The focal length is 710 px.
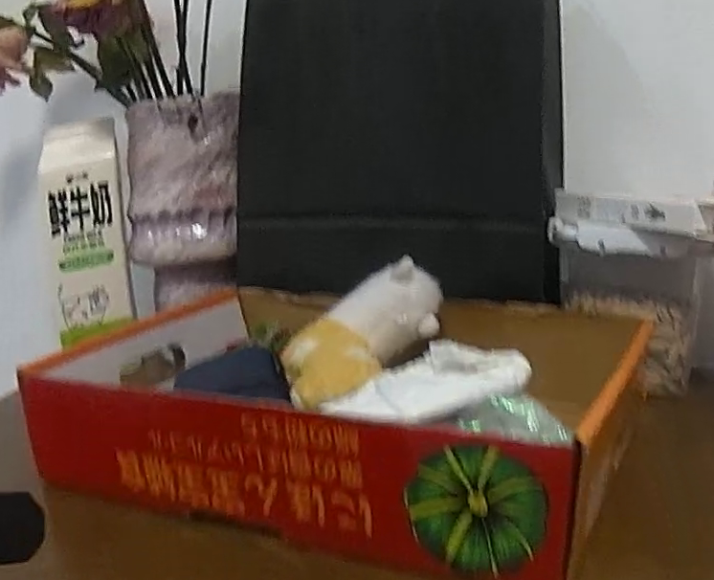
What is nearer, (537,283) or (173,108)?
(537,283)

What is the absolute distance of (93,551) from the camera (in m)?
0.321

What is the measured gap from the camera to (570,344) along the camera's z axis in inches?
17.89

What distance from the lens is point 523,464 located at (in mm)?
247

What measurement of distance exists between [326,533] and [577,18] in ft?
1.557

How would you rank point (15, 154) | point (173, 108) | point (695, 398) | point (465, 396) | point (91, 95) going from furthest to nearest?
point (15, 154) → point (91, 95) → point (173, 108) → point (695, 398) → point (465, 396)

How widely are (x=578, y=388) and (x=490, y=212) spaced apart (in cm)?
13.9

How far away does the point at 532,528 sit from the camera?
250mm

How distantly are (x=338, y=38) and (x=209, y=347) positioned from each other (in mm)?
258

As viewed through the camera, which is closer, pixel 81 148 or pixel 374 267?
pixel 374 267

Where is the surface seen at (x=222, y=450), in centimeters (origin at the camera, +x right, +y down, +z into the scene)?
(-6.2, 7.1, 31.7)

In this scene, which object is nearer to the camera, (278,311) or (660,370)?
(660,370)

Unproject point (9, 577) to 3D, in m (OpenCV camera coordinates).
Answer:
(-0.176, 0.126, 0.299)

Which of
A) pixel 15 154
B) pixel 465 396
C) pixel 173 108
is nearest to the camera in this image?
pixel 465 396

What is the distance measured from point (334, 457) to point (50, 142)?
478mm

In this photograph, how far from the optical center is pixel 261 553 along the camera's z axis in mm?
307

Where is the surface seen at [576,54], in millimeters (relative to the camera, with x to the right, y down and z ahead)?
(175, -210, 568)

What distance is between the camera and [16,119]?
0.830m

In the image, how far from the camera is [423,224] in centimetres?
52.5

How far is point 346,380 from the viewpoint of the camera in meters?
0.402

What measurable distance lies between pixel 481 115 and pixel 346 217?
5.17 inches

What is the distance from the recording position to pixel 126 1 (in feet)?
1.724

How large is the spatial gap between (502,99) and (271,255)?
8.70 inches
